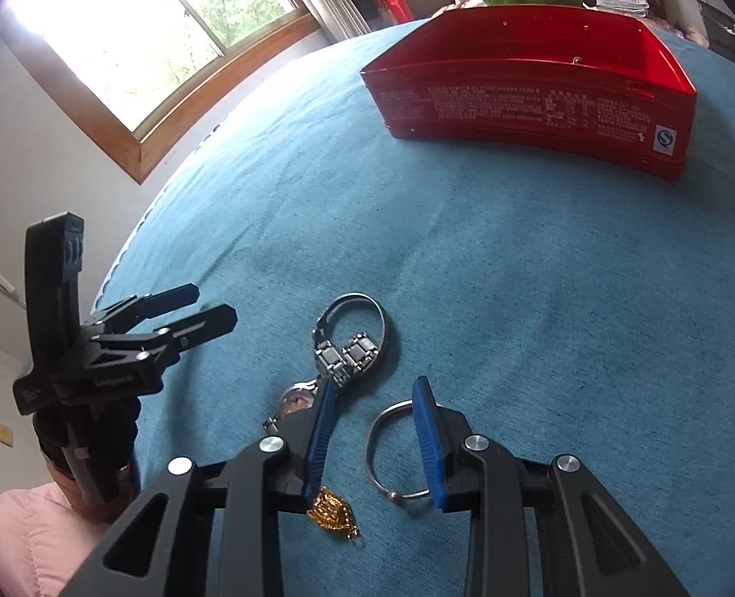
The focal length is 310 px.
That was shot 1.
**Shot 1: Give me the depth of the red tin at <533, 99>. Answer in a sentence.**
The red tin at <533, 99> is at a depth of 14.3 cm.

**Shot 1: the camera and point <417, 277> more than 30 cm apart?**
No

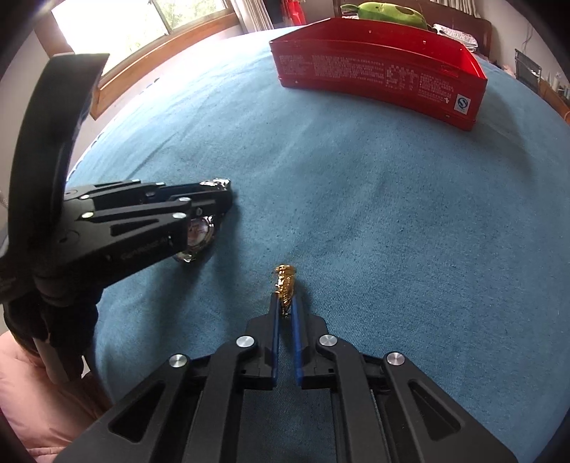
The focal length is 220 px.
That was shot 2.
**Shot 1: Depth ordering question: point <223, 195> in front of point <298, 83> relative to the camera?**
Yes

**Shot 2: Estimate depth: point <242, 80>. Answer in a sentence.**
Point <242, 80> lies at roughly 27.2 cm from the camera.

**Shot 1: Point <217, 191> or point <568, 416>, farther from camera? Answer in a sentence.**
In terms of distance to the camera, between point <217, 191> and point <568, 416> the larger belongs to point <217, 191>.

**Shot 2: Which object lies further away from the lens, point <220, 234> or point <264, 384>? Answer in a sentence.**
When point <220, 234> and point <264, 384> are compared by camera distance, the farther is point <220, 234>.

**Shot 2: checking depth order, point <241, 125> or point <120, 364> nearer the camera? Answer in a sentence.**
Checking point <241, 125> against point <120, 364>, the one with less depth is point <120, 364>.

